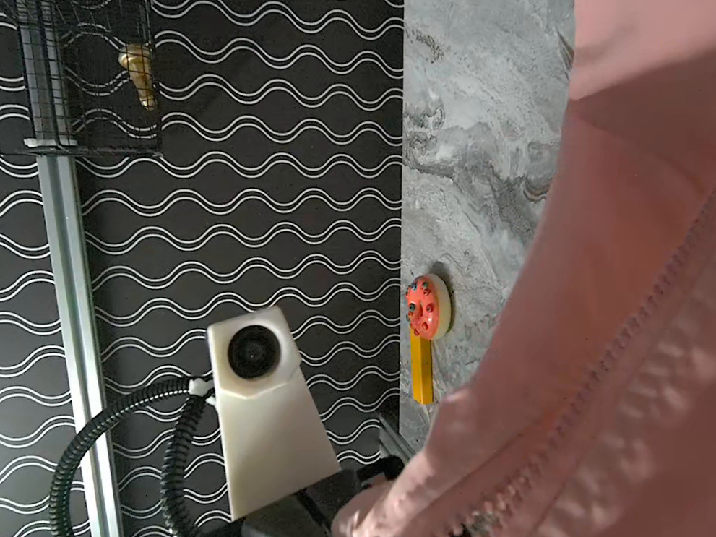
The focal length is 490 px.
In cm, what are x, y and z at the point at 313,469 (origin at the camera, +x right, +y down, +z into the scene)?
(-1.9, 8.4, 21.1)

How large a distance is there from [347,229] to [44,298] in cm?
36.5

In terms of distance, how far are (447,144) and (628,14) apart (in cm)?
28.4

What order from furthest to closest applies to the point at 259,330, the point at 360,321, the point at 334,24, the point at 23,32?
the point at 360,321, the point at 334,24, the point at 23,32, the point at 259,330

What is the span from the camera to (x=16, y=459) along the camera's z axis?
58.0 cm

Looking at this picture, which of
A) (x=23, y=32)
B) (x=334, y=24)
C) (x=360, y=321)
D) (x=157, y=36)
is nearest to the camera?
(x=23, y=32)

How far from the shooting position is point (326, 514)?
178 mm

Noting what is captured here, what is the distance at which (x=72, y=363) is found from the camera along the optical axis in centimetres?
55.9

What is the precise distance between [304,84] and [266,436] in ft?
1.680

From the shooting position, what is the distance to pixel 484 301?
0.460m

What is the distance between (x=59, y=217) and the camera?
0.539m

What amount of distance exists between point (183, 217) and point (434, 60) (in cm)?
33.9

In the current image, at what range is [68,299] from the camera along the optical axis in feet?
1.802

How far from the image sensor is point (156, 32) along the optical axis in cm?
57.3

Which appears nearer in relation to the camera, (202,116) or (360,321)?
(202,116)

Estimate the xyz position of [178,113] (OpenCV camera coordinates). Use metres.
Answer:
(-0.208, -0.167, 0.589)

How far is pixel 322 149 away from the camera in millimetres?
651

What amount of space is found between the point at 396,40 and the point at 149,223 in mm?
385

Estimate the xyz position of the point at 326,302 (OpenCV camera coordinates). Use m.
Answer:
(-0.043, 0.046, 0.682)

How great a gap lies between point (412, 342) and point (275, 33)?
389 mm

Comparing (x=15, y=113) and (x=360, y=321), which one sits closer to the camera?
(x=15, y=113)

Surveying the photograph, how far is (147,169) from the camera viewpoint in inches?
23.09

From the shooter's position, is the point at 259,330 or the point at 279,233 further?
the point at 279,233
